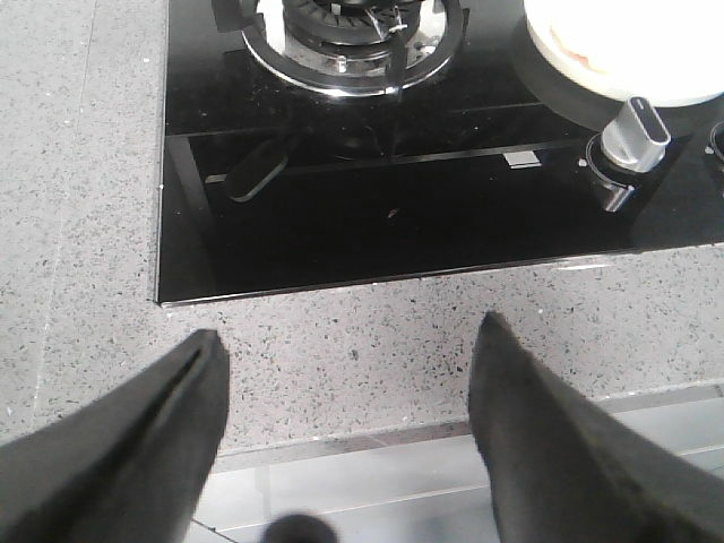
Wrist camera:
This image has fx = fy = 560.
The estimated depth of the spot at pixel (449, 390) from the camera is 30.4 cm.
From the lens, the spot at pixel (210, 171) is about 37.4 cm away.
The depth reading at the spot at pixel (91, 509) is 6.5 cm.
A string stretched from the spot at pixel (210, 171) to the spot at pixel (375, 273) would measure 13.3 cm.
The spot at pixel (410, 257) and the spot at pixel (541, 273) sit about 8.1 cm from each other.
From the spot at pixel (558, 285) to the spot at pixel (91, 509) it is 31.3 cm.
